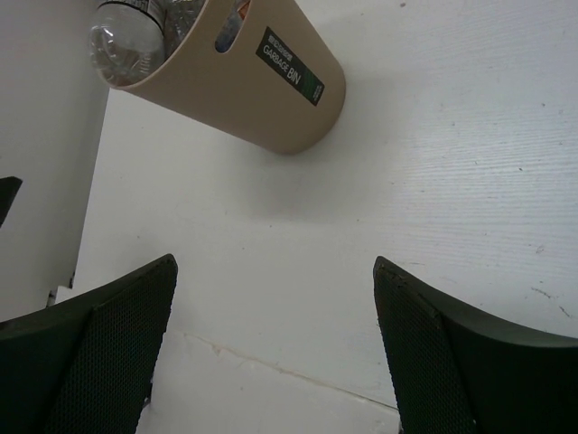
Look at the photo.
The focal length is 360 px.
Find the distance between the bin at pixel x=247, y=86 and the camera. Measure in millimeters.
roughly 338 millimeters
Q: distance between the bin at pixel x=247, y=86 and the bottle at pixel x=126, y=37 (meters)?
roughly 0.109 meters
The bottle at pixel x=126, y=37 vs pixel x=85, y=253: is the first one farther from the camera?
nope
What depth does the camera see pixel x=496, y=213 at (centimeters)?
roughly 34.7 centimeters
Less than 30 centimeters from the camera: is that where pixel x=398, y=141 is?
nope
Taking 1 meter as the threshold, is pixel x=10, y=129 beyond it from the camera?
nope
